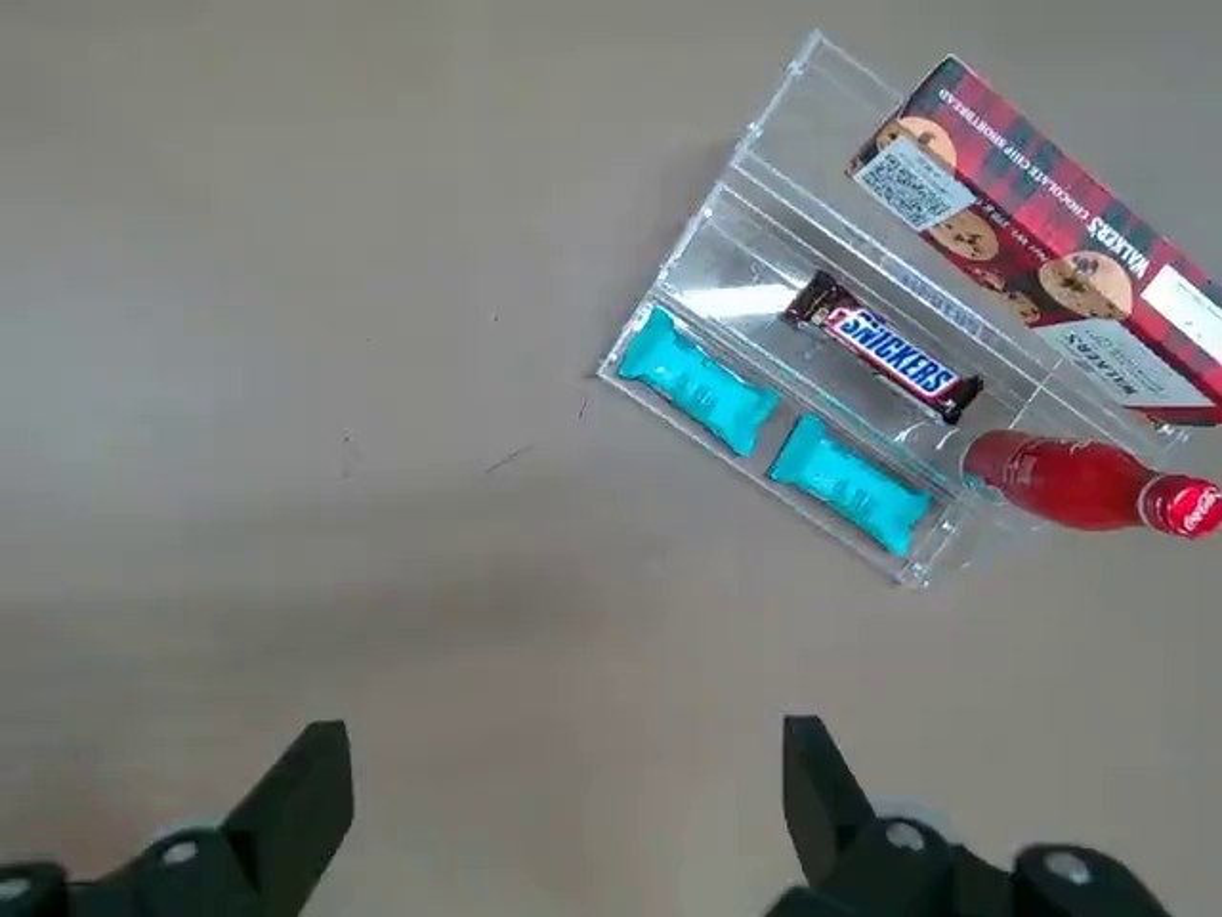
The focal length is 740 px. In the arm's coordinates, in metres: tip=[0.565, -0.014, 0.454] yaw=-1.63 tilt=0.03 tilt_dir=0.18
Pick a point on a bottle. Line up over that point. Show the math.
Bottle: at (1083, 486)
Spot straight below the gripper: (608, 481)
Error right in the image ≈ 0.258 m
Error up in the image ≈ 0.018 m
Image right, in the arm's axes = (cos(yaw), sin(yaw)) = (cos(-1.63), sin(-1.63)) = (-0.059, -0.998)
Image up, in the arm's axes = (-sin(yaw), cos(yaw)) = (0.998, -0.059)
Move = error right × image right + error up × image up = 0.258 × (-0.059, -0.998) + 0.018 × (0.998, -0.059) = (0.003, -0.259) m
Goal = tip + move = (0.565, -0.014) + (0.003, -0.259) = (0.568, -0.273) m
Length of the move = √(0.003² + (-0.259)²) = 0.259 m
Lined up before the move (within 0.02 m)? 0.259 ≥ 0.02, so no
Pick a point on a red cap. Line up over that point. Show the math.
Red cap: at (1180, 505)
Spot straight below the gripper: (608, 481)
Error right in the image ≈ 0.268 m
Error up in the image ≈ 0.016 m (as if seen from straight overhead; perspective puts the point's pixel below the landing spot)
Image right, in the arm's axes = (cos(yaw), sin(yaw)) = (cos(-1.63), sin(-1.63)) = (-0.059, -0.998)
Image up, in the arm's axes = (-sin(yaw), cos(yaw)) = (0.998, -0.059)
Move = error right × image right + error up × image up = 0.268 × (-0.059, -0.998) + 0.016 × (0.998, -0.059) = (0.000, -0.268) m
Goal = tip + move = (0.565, -0.014) + (0.000, -0.268) = (0.565, -0.282) m
Length of the move = √(0.000² + (-0.268)²) = 0.268 m
Lined up before the move (within 0.02 m)? 0.268 ≥ 0.02, so no
